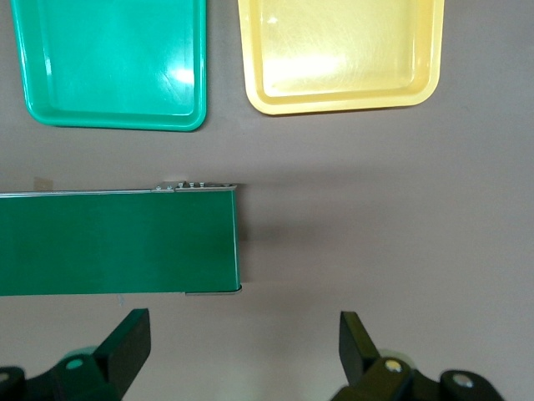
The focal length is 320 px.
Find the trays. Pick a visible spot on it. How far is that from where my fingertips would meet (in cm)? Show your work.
Where the fingertips would meet: at (247, 319), depth ≈ 16.4 cm
Trays: at (341, 95), depth ≈ 46.1 cm
Ahead = object depth - fingertip depth = 46.1 - 16.4 = 29.7 cm
Right of the fingertips ≈ 11.4 cm
Down from the fingertips ≈ -21.1 cm
Total distance = sqrt(ahead^2 + right^2 + down^2) = sqrt(29.7^2 + 11.4^2 + (-21.1)^2) = 38.2 cm
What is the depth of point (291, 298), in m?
0.552
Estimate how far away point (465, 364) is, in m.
0.587
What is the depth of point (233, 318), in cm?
56.2
